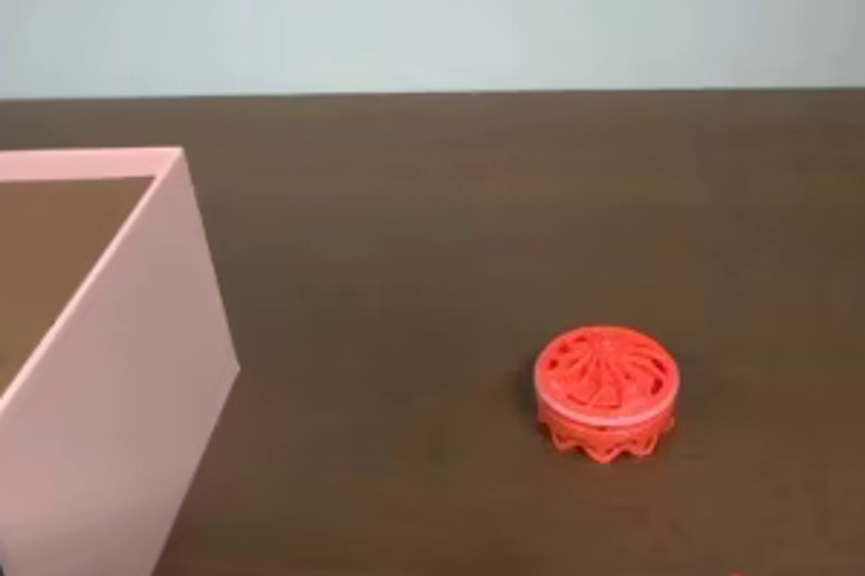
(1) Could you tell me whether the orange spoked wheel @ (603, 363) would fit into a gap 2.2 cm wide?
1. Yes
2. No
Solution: 2
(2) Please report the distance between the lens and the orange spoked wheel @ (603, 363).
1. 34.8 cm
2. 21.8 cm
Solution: 1
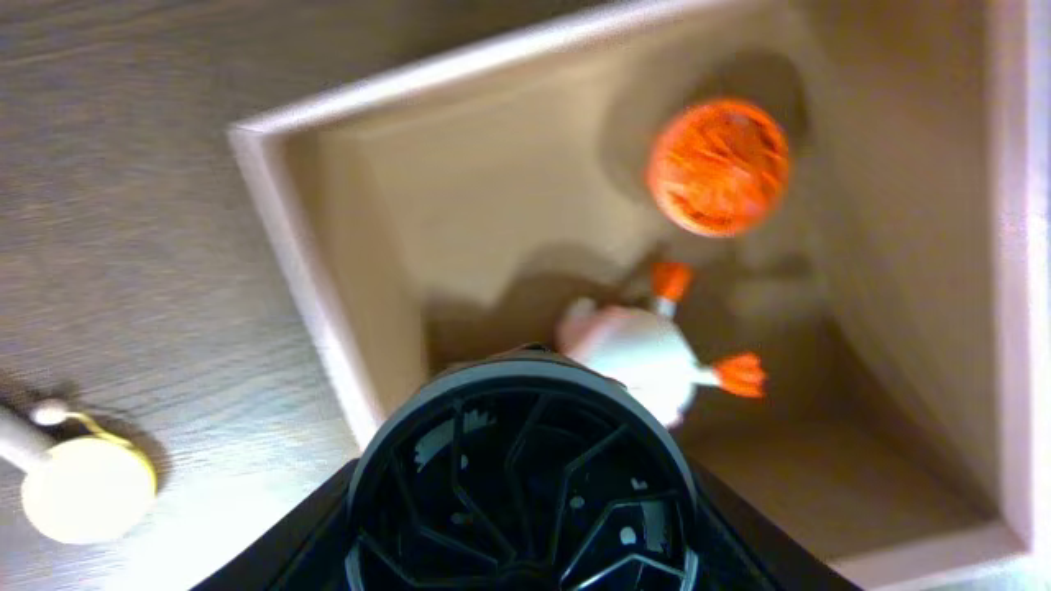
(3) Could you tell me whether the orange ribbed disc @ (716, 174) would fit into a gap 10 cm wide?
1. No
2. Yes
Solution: 2
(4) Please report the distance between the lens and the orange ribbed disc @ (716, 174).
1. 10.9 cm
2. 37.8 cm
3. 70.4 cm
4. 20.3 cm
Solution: 4
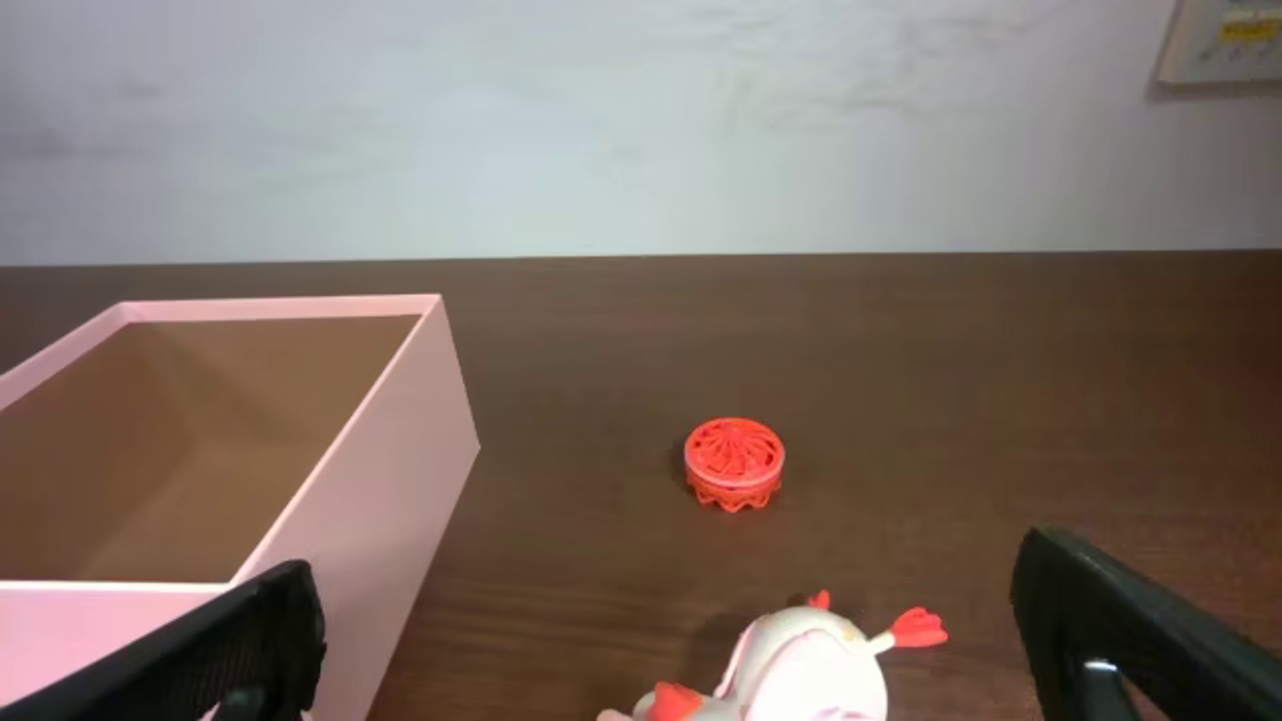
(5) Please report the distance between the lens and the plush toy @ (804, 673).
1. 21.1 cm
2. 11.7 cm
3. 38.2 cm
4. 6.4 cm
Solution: 1
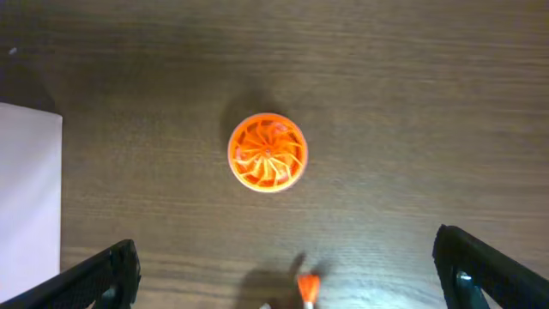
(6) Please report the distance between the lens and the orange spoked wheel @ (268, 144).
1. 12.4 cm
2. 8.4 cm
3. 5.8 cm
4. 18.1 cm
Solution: 4
